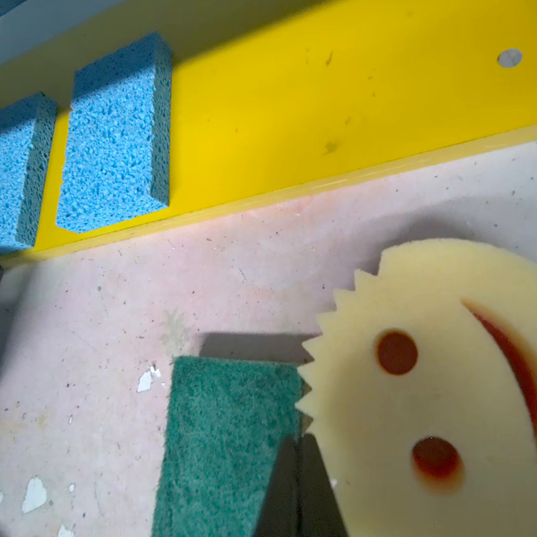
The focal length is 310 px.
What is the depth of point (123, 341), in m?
0.200
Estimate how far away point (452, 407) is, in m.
0.103
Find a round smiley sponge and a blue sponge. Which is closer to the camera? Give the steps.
Round smiley sponge: at (471, 404), depth ≈ 10.1 cm
Blue sponge: at (115, 186), depth ≈ 19.3 cm
Compare the depths: 10.1 < 19.3
Answer: round smiley sponge
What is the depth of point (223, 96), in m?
0.202
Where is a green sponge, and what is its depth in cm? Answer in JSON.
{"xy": [232, 413], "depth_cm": 14.6}
